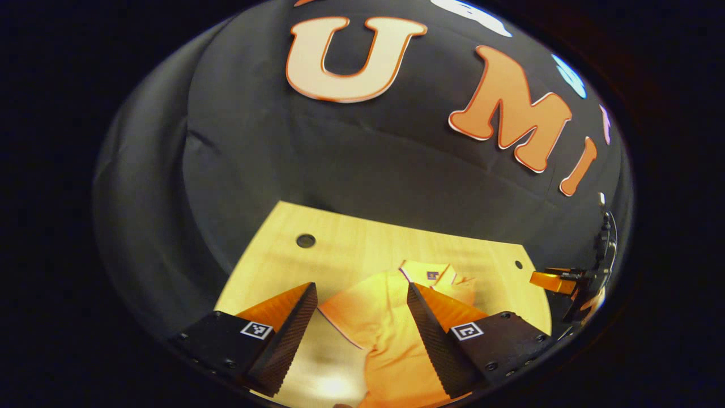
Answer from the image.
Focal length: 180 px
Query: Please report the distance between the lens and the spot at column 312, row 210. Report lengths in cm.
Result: 60.5 cm
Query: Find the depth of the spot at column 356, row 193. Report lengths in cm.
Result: 53.5 cm
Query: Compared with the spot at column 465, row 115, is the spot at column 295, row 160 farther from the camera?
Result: Yes
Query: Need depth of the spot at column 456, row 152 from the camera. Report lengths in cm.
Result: 37.1 cm
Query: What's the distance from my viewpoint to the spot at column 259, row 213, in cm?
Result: 59.5 cm
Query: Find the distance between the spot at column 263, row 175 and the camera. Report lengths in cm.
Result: 51.5 cm
